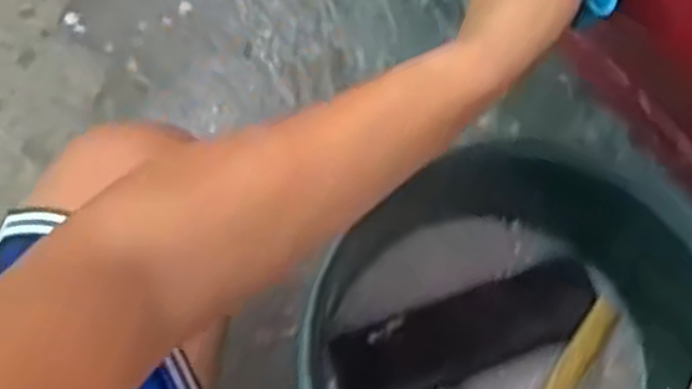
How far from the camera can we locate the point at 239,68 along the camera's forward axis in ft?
3.30

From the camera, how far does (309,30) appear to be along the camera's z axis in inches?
39.96

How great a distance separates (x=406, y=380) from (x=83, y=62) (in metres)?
0.51

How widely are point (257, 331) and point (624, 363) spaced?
36.1 cm

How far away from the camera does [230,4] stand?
999 millimetres

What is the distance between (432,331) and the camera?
768mm

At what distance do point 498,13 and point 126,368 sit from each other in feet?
0.91

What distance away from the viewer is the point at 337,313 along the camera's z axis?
29.87 inches

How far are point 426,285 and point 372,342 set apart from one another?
0.07m

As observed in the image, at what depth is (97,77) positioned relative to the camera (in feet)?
3.22

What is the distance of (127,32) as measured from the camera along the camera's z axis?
1003 millimetres

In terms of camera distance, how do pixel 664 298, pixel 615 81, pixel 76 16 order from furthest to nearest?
1. pixel 76 16
2. pixel 664 298
3. pixel 615 81

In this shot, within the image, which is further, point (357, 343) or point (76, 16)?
point (76, 16)

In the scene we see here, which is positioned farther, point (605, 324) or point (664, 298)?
point (664, 298)

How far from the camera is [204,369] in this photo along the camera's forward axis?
25.31 inches

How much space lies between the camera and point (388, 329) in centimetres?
76.3

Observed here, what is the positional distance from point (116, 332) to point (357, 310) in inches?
15.48

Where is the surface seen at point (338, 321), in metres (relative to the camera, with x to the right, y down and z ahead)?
(-0.006, 0.108, 0.758)

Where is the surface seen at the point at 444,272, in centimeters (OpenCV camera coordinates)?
(8.6, 6.9, 78.2)

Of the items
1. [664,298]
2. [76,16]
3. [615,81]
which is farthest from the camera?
[76,16]

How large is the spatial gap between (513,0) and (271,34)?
1.776ft

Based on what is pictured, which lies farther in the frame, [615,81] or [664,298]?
[664,298]

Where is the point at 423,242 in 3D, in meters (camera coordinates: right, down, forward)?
(0.068, 0.043, 0.790)
